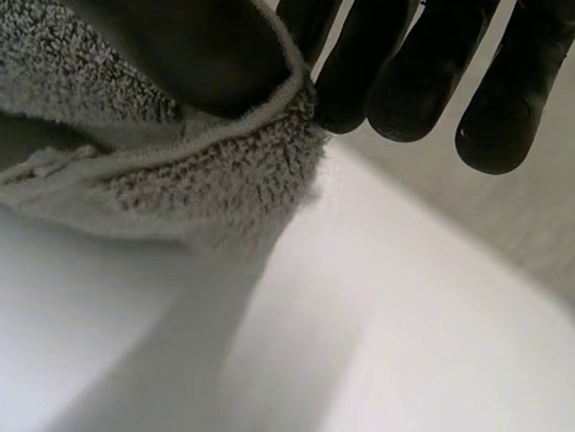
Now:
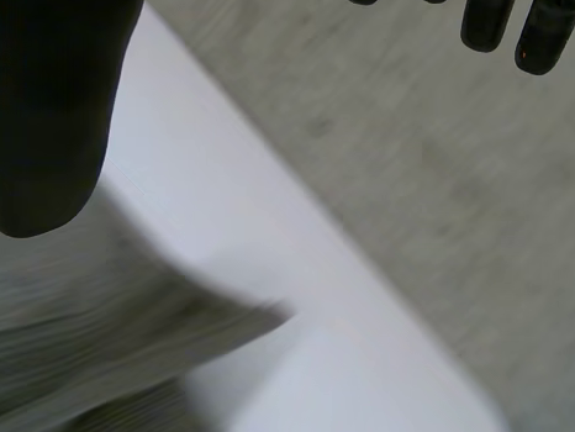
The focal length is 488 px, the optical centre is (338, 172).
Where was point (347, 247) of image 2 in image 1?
[394, 191]
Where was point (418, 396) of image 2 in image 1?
[494, 302]
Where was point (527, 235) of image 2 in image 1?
[556, 138]
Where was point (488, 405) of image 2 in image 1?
[554, 301]
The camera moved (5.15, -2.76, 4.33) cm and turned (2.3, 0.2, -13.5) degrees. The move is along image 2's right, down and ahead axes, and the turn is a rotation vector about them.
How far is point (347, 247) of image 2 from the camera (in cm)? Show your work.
In image 1: (394, 191)
Lens distortion: small
With the camera's turn undone = (394, 191) rotated by (-2.3, -0.2, 13.5) degrees = (384, 223)
Parallax in x = 384 - 347 = 37 px
Pixels from centre = 384 - 338 = 46 px
Depth = (focal length * move right - pixels from centre * move ahead) / parallax = (488 * 5.15 - 46 * 4.33) / 37 = (2513.2 - 199.18) / 37 = 2314.02 / 37 = 62.5 cm
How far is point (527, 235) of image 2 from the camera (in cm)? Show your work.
In image 1: (556, 138)
Lens distortion: small
With the camera's turn undone = (556, 138) rotated by (-2.3, -0.2, 13.5) degrees = (554, 209)
Parallax in x = 554 - 527 = 27 px
Pixels from centre = 554 - 338 = 216 px
Depth = (focal length * move right - pixels from centre * move ahead) / parallax = (488 * 5.15 - 216 * 4.33) / 27 = (2513.2 - 935.28) / 27 = 1577.92 / 27 = 58.4 cm
